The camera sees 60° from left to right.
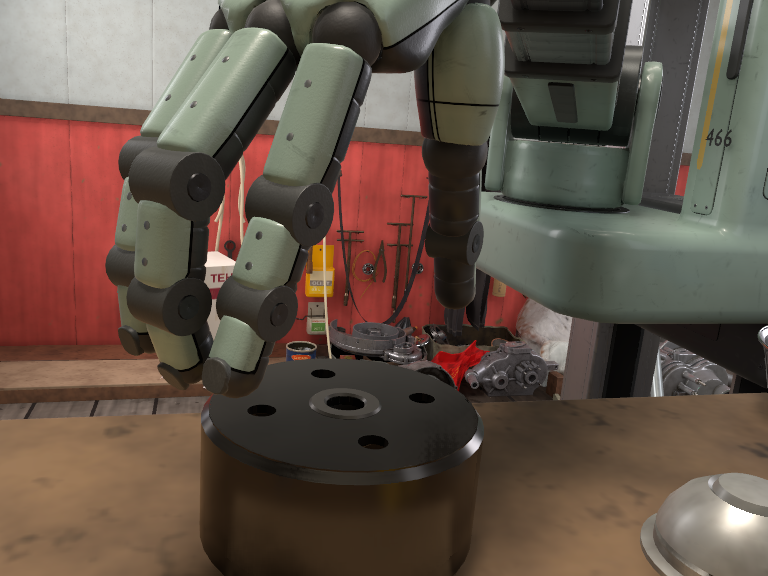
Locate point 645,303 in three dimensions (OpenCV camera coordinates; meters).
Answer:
(0.243, 0.014, 0.617)

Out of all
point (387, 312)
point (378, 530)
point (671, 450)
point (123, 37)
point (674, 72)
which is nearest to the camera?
point (378, 530)

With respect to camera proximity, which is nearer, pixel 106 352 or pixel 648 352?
pixel 648 352

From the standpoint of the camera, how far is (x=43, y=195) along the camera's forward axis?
254.7 centimetres

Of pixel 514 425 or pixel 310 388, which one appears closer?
pixel 310 388

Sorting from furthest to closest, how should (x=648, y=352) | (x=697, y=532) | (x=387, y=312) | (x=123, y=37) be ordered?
(x=387, y=312) > (x=123, y=37) > (x=648, y=352) > (x=697, y=532)

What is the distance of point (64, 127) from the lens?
250.8cm

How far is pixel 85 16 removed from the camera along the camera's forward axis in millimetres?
2437

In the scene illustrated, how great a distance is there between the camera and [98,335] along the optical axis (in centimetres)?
272.8

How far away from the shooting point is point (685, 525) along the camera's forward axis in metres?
0.220

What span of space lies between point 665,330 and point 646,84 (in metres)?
0.300

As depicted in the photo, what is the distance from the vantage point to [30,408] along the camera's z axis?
7.412ft

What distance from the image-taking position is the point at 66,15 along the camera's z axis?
7.942 feet

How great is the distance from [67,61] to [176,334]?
2.695 meters

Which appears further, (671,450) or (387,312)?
(387,312)

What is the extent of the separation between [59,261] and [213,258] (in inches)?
24.76

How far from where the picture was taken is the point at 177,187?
15.0 centimetres

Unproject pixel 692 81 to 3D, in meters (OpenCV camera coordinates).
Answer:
(0.456, -0.305, 0.981)

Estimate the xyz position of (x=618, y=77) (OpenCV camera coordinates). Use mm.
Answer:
(187, -168, 529)

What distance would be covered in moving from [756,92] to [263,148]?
7.534ft

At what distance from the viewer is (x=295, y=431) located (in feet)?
0.674

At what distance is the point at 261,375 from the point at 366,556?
0.066m

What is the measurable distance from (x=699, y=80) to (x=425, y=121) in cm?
340.9
